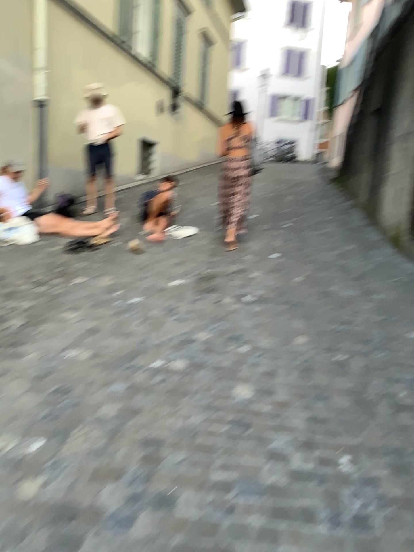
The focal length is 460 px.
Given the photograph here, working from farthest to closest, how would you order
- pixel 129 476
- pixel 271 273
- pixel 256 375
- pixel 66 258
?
pixel 271 273 > pixel 66 258 > pixel 256 375 > pixel 129 476

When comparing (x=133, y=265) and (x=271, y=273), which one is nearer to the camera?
(x=133, y=265)

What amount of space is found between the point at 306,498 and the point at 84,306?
6.88 feet

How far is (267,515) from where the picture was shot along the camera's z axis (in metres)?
1.63

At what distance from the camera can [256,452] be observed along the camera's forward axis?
195 centimetres

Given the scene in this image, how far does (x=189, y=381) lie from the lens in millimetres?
2424

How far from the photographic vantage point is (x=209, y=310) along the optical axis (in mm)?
3463

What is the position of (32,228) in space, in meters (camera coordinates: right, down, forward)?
(-1.86, -0.44, 4.91)

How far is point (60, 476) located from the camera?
5.59 feet

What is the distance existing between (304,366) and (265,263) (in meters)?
2.29

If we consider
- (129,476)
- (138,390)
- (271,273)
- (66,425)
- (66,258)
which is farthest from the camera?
(271,273)

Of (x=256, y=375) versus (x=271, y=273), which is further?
(x=271, y=273)

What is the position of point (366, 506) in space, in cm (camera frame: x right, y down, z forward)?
(59, 87, 169)

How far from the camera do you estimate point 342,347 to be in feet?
9.98

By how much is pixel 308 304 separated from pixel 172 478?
237 centimetres

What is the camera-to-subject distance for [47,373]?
7.83 feet

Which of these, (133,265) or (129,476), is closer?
(129,476)

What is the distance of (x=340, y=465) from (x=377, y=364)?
1.02 m

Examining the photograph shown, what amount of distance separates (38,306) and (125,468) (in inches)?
68.7

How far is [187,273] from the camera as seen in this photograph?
4.25 m

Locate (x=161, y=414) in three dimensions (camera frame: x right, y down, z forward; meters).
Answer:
(-0.21, 0.67, 2.13)

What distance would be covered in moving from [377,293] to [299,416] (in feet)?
6.95

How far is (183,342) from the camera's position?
289 cm
